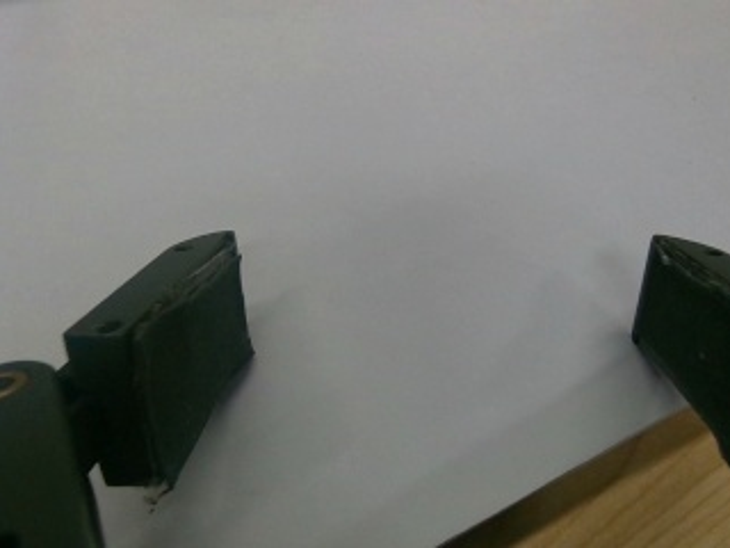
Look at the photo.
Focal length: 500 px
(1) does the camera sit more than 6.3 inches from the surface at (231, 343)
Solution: No
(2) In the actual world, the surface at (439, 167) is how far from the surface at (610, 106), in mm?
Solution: I get 58 millimeters.
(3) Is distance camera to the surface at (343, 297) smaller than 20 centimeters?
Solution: Yes
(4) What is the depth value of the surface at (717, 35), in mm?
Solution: It's about 158 millimeters away.
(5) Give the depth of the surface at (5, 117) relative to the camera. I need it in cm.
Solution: Somewhere near 14.8 centimeters.
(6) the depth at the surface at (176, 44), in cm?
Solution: Close to 16.5 centimeters.
